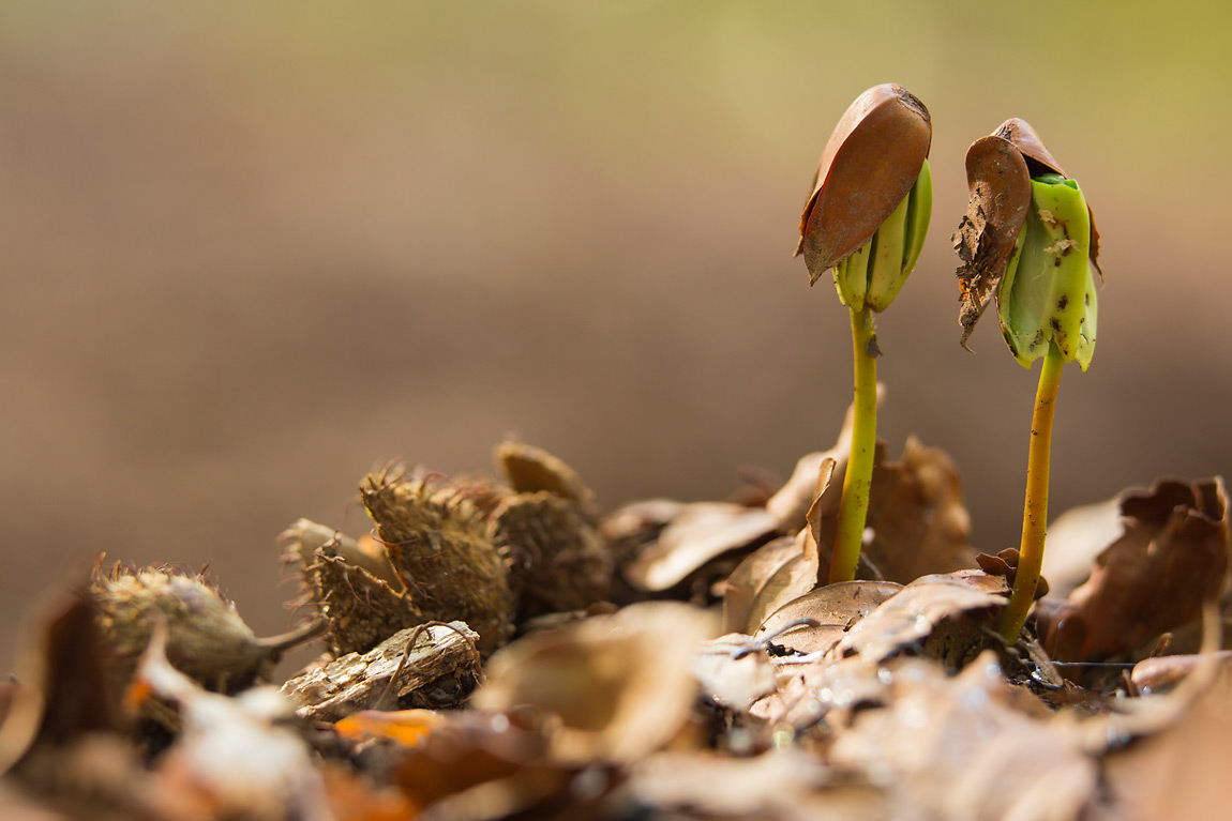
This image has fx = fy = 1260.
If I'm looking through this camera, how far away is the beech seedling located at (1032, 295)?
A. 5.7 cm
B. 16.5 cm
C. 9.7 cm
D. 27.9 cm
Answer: C. 9.7 cm
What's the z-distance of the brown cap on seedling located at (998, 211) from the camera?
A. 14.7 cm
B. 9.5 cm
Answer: B. 9.5 cm
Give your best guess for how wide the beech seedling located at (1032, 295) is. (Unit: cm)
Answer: 1.0 cm.
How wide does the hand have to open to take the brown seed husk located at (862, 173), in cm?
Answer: 0.7 cm.
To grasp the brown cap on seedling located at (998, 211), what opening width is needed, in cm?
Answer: 1.0 cm.
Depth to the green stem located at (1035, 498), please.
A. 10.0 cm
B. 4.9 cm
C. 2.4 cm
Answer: A. 10.0 cm
